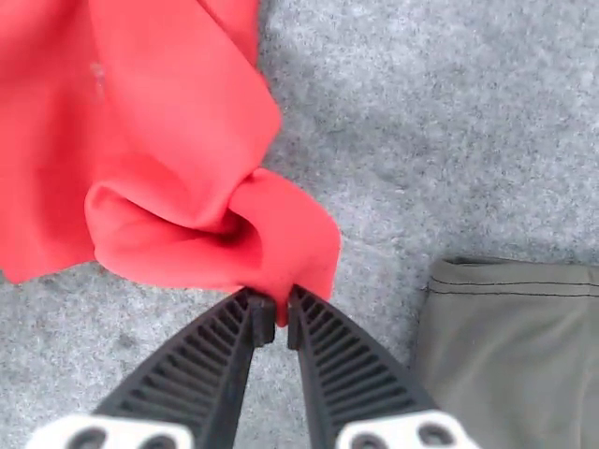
Tell me the distance from the viewpoint to the red shirt at x=159, y=140.
~7.2 inches
Is the gap between the camera and the spot at x=328, y=203 smaller than 14 inches? Answer yes or no.
yes
Report the depth value at the spot at x=122, y=229.
~6.7 inches
How far is the spot at x=502, y=103 from where the picture was taken?
~9.6 inches
Roughly how far is the spot at x=328, y=203 from the spot at x=439, y=100 in the actual scene?
~3.4 inches
Depth to the spot at x=407, y=107, please.
~9.5 inches
